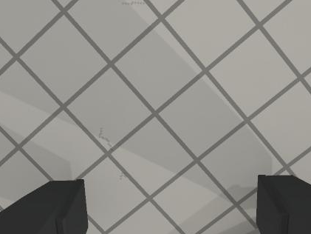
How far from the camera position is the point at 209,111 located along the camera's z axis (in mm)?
113

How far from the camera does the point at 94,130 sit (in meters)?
0.116

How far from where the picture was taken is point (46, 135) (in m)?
0.117

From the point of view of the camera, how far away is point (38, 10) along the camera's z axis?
0.108m

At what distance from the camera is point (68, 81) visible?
11.3 centimetres

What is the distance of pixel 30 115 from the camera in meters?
0.116

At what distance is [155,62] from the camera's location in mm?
110

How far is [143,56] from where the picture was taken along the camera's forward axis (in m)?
0.110

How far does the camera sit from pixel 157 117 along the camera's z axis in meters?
0.114
